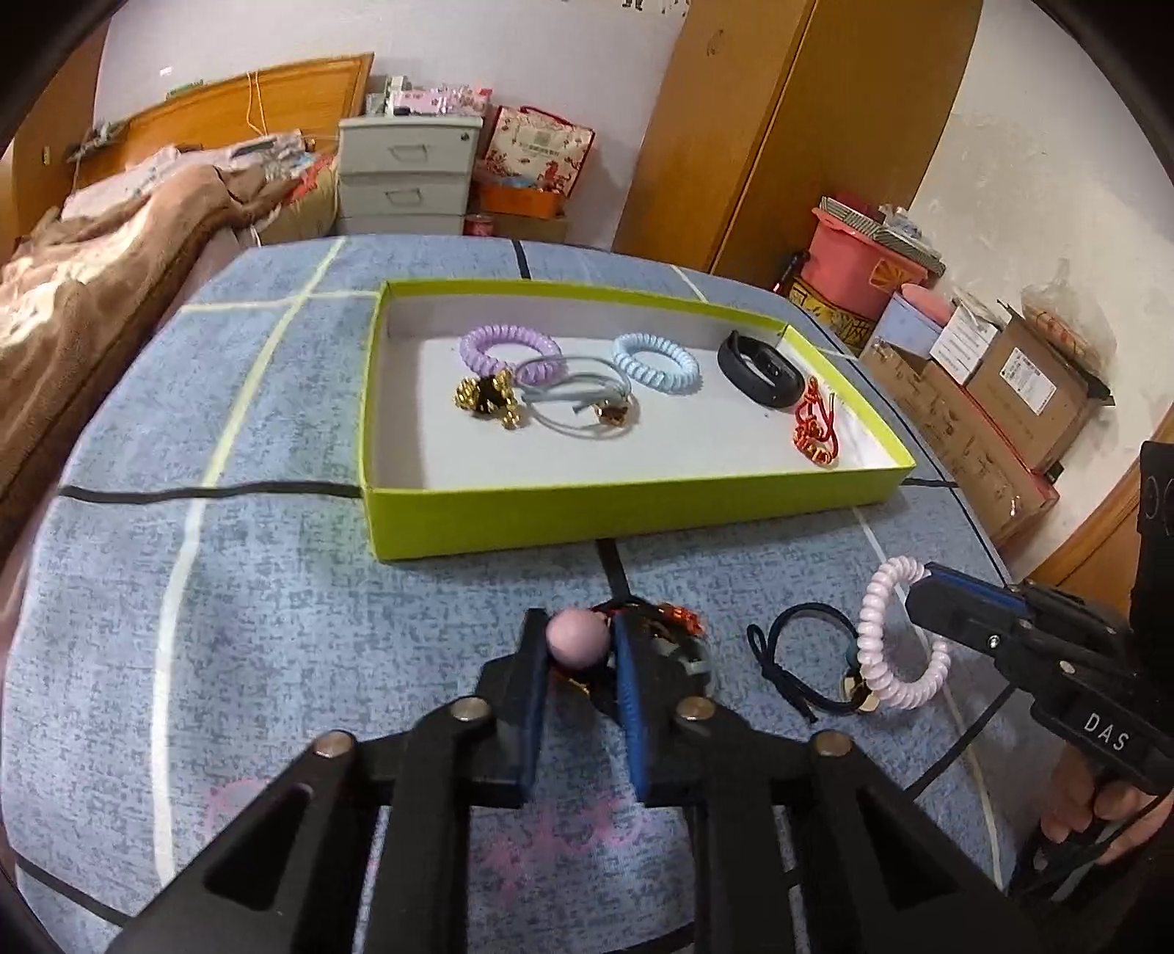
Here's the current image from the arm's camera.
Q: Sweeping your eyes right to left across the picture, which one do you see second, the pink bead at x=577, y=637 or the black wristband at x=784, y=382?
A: the pink bead
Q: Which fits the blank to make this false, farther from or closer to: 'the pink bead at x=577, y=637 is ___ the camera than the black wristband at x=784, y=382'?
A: farther from
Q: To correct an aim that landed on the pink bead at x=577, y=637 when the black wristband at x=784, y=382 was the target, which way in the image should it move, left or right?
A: right
